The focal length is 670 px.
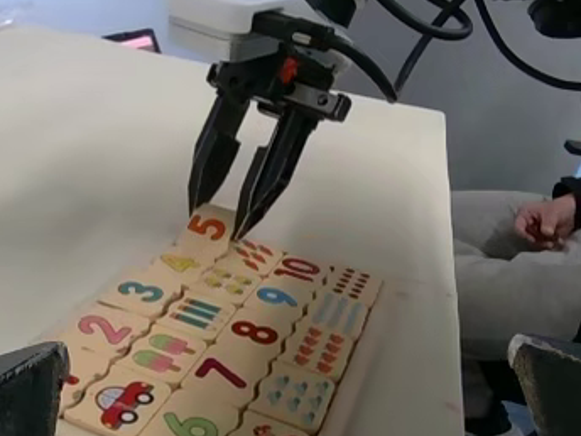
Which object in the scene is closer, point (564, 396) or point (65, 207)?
point (564, 396)

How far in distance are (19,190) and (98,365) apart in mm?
184

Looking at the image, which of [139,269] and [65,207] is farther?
[65,207]

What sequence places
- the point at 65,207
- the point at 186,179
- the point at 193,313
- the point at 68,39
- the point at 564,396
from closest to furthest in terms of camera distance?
the point at 564,396, the point at 193,313, the point at 65,207, the point at 186,179, the point at 68,39

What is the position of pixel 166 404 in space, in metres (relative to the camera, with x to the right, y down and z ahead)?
(-0.046, 0.070, 0.241)

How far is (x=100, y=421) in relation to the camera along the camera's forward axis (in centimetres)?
22.5

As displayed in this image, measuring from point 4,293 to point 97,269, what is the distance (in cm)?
5.0

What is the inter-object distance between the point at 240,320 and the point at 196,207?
11.2cm

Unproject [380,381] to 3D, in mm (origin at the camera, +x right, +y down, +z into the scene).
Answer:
(40, 72, 292)

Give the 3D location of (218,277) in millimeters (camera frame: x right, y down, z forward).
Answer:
(-37, 31, 339)

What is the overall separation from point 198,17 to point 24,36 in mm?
595

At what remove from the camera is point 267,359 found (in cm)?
28.2

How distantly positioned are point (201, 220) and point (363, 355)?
136 mm

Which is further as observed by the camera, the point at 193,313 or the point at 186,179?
the point at 186,179

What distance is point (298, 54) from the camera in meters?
0.325

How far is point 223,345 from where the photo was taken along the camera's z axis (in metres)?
0.284

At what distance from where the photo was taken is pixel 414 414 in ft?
0.902

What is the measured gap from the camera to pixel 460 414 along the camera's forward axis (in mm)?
283

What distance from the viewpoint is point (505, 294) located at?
1036mm

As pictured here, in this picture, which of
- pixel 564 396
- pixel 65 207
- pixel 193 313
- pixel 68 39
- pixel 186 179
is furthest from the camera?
pixel 68 39

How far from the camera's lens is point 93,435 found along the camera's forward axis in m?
0.220

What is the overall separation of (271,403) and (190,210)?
17.4 centimetres

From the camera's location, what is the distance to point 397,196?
52.2cm
